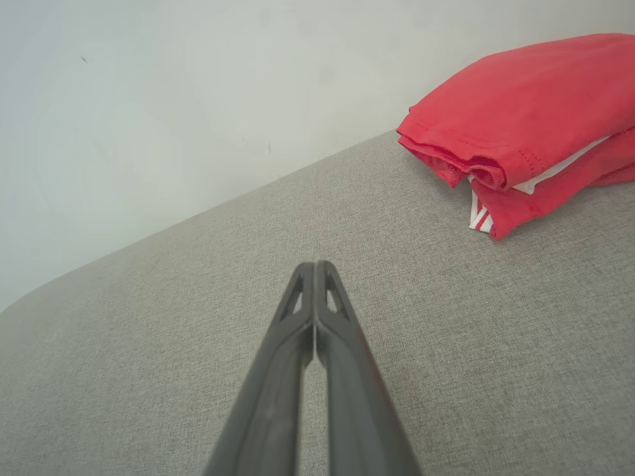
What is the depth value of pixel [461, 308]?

6.9 inches

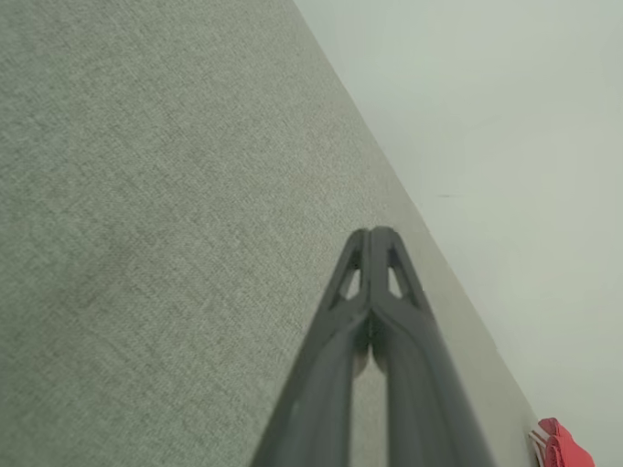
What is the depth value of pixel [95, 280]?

6.7 inches

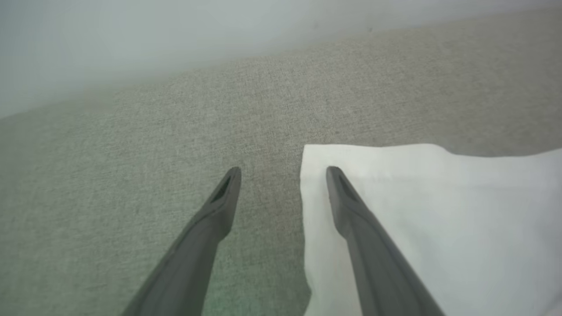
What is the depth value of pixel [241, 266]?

3.8 inches

